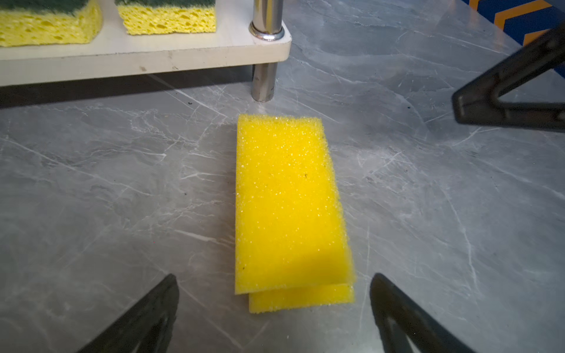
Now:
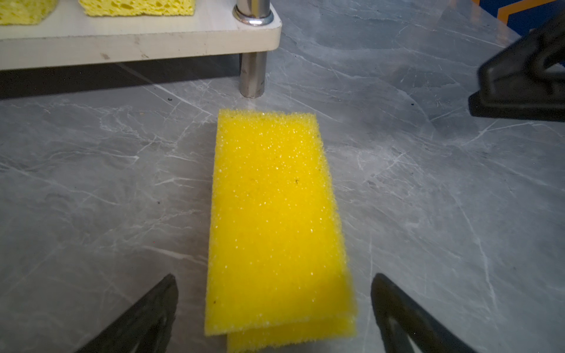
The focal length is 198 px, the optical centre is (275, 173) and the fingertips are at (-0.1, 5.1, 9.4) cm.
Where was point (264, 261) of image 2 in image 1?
[281, 238]
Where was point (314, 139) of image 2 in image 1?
[320, 140]
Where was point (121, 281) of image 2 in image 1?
[158, 258]
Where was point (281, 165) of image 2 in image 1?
[292, 162]
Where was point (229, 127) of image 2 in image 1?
[247, 130]
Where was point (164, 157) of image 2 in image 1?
[187, 155]
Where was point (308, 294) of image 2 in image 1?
[316, 265]
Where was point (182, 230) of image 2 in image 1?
[207, 217]
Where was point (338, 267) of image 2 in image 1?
[340, 244]
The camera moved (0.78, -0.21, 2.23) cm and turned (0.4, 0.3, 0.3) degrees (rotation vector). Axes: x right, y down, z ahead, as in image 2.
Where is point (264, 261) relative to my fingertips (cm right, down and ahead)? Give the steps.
Same point in image 1: (281, 238)
Lens distortion: small
Without the rotation = (281, 238) rotated by (-0.4, -0.3, -0.3) degrees = (280, 239)
Shift in y = 239 − 261 = -22 px
Pixels from centre = 239 − 173 = 66 px
Depth = (focal length × move down − pixels from centre × move ahead) ÷ shift = (198 × (-0.21) − 66 × 2.23) ÷ (-22) = (-41.58 − 147.18) ÷ (-22) = -188.76 ÷ (-22) = 8.6 cm
Right of the camera ≈ -0.5 cm
Down from the camera ≈ 3.6 cm
From the fingertips = (right, down, depth) − fingertips = (-0.5, 3.6, 8.6) − (-0.1, 5.1, 9.4) = (-0.4, -1.5, -0.8) cm
If I closed now, would that point be between the fingertips? maybe
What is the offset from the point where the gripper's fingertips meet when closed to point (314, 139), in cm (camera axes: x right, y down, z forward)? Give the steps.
Same point in image 1: (320, 140)
Lens distortion: small
Without the rotation = (320, 140) rotated by (-0.4, -0.3, -0.3) degrees = (319, 141)
Shift in x = 319 − 314 = 5 px, too small to triangulate
Depth ≈ 13.3 cm
Right of the camera ≈ 2.6 cm
Down from the camera ≈ -2.1 cm
From the fingertips = (right, down, depth) − fingertips = (2.6, -2.1, 13.3) − (-0.1, 5.1, 9.4) = (2.7, -7.2, 3.9) cm
If I closed now, would that point be between the fingertips? no
